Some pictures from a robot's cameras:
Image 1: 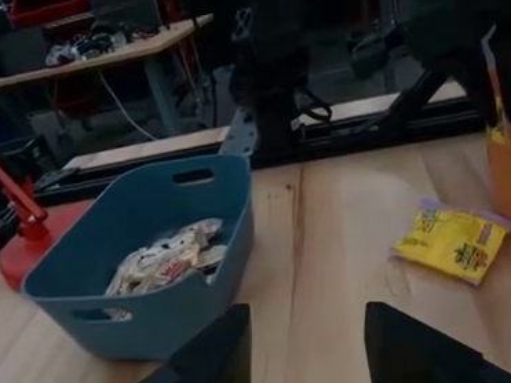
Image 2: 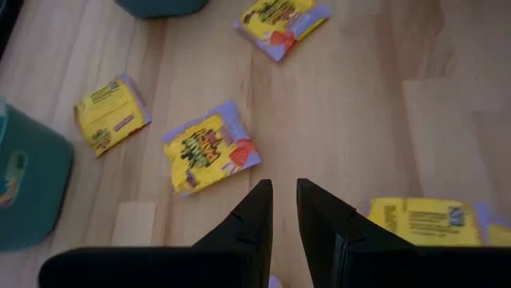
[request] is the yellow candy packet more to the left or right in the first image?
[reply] right
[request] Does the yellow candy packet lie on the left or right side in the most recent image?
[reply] left
